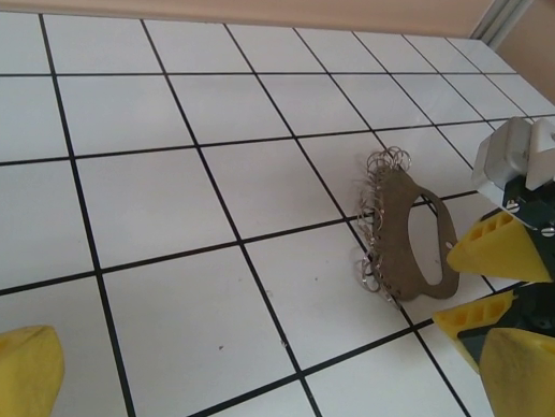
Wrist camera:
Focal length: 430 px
1. does the spot at (366, 47) exceed 0.2 m in distance from the camera
Yes or no?
Yes.
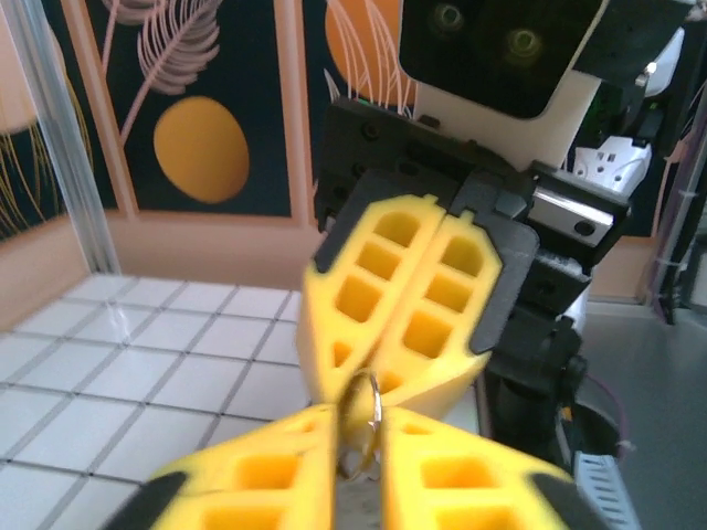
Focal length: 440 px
2. does the spot at (669, 21) exceed 0.07 m in distance from the camera
Yes or no?
Yes.
